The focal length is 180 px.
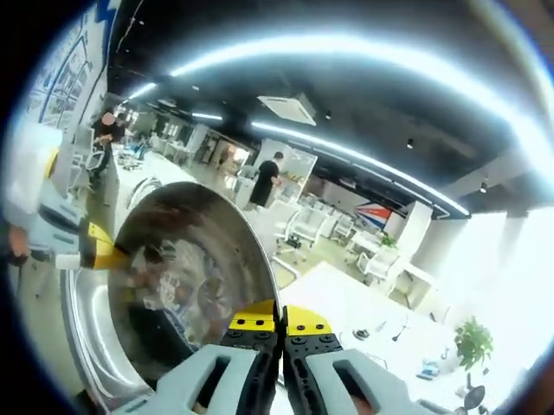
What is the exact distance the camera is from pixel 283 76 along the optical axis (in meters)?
2.30

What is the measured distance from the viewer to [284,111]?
3225 mm

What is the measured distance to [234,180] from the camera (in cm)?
475.0

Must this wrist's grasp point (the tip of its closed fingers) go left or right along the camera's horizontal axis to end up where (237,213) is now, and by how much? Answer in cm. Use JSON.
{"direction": "left", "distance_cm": 4.3}

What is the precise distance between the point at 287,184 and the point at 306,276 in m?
3.47

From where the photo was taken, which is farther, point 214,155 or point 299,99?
point 214,155

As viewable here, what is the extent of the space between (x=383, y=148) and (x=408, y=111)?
133.0 cm

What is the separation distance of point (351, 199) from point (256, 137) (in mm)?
3280

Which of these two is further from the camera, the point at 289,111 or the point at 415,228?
the point at 415,228

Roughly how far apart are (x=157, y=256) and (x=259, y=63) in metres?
3.08

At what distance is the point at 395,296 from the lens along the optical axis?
3172 millimetres

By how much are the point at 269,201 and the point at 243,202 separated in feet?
2.36

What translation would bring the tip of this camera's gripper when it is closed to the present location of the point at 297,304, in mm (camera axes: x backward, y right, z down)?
(-622, 41, 351)

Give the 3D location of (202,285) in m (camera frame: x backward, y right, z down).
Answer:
(-0.145, -0.075, 0.065)

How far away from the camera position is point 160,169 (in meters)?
1.86

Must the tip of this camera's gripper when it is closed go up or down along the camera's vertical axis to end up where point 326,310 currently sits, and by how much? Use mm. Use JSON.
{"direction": "down", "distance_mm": 411}

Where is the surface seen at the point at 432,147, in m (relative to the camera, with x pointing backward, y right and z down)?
(-2.154, 2.419, -1.101)

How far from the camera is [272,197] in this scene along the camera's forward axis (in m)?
3.83

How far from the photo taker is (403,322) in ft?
2.84

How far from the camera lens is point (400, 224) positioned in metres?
4.80

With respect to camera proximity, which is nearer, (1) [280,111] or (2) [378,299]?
(2) [378,299]

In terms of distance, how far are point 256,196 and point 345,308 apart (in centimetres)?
307.0

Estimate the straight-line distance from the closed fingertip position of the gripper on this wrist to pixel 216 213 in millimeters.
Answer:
84

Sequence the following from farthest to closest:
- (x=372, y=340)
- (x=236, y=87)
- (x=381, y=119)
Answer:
(x=236, y=87) > (x=381, y=119) > (x=372, y=340)

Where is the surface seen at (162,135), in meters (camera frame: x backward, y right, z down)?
(-4.377, -3.834, -2.456)

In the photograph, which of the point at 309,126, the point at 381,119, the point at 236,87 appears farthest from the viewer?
the point at 309,126

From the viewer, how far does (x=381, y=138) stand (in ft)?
9.39
